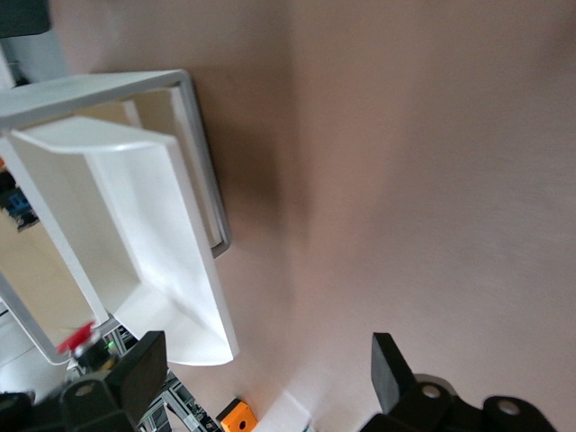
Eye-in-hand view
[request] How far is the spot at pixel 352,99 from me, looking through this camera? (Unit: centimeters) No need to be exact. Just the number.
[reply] 31
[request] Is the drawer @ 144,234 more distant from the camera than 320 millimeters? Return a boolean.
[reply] true
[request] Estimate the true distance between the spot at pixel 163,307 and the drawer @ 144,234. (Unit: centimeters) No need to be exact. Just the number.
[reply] 12
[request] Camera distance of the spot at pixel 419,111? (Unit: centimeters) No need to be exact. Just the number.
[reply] 28
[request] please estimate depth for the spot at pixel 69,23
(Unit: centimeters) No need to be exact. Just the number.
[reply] 63
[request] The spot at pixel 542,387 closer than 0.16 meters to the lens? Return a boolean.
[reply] false
